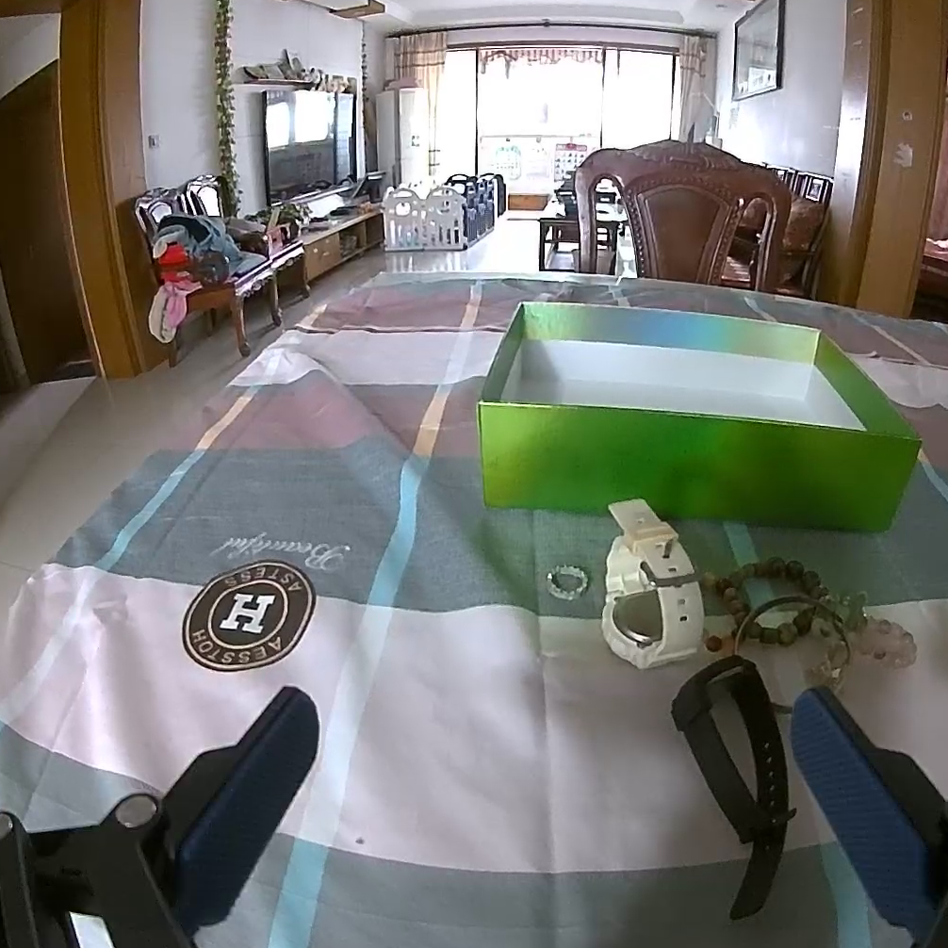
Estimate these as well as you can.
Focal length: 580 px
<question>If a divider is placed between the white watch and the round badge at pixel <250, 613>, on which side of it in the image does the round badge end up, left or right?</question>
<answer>left</answer>
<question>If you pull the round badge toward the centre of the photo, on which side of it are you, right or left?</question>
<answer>right</answer>
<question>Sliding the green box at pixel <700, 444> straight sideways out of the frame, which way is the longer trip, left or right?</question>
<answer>left</answer>
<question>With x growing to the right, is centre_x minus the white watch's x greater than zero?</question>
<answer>no</answer>
